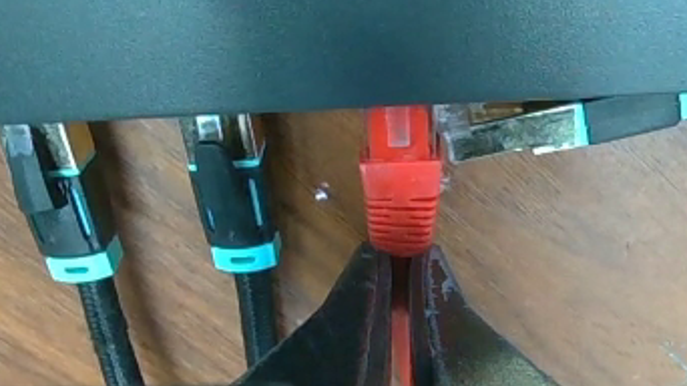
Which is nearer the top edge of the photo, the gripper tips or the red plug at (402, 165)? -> the red plug at (402, 165)
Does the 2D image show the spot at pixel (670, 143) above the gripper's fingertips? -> yes
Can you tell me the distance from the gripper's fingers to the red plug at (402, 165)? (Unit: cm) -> 3.1
